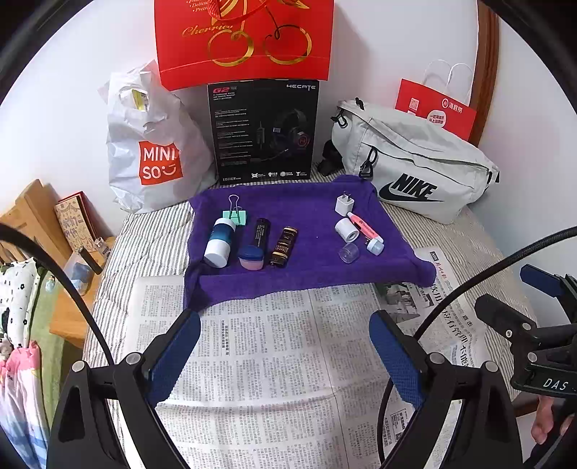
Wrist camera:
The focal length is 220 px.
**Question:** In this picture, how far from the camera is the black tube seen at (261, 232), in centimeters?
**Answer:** Close to 35.5 cm.

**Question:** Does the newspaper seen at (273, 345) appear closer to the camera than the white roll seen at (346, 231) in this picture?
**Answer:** yep

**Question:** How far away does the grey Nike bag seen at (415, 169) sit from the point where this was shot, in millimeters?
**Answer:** Roughly 361 mm from the viewpoint.

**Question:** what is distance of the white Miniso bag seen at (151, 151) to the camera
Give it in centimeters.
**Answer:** Roughly 30.9 cm from the viewpoint.

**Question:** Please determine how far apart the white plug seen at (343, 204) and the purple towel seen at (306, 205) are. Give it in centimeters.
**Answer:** 7.3 cm

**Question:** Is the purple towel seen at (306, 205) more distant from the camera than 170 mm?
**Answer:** yep

